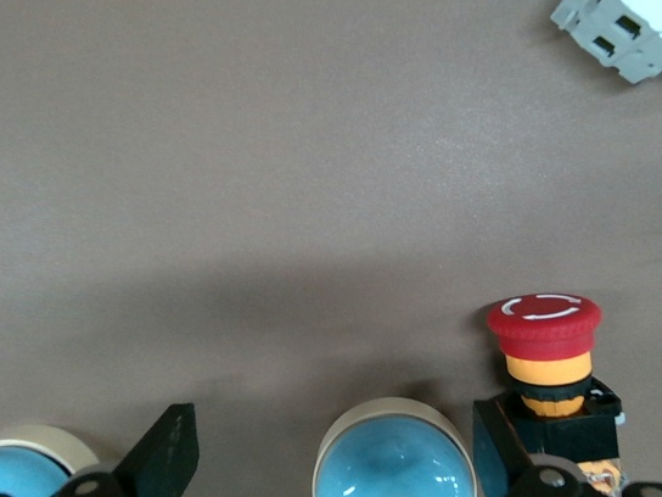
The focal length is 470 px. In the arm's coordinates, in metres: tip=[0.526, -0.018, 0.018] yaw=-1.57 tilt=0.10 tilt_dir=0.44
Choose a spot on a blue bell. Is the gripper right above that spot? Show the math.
Blue bell: at (394, 464)
Going straight down, the gripper lands at: (340, 386)
Error right in the image ~ 0.021 m
Error up in the image ~ -0.016 m
Image right, in the arm's axes = (cos(yaw), sin(yaw)) = (cos(-1.57), sin(-1.57)) = (0.001, -1.000)
Image up, in the arm's axes = (-sin(yaw), cos(yaw)) = (1.000, 0.001)
Move = error right * image right + error up * image up = 0.021 * (0.001, -1.000) + (-0.016) * (1.000, 0.001) = (-0.016, -0.021) m
Goal = tip + move = (0.526, -0.018) + (-0.016, -0.021) = (0.510, -0.039) m
Distance to move = sqrt((-0.016)**2 + (-0.021)**2) = 0.026 m
Lined up (within 0.02 m)? 0.026 >= 0.02, so no
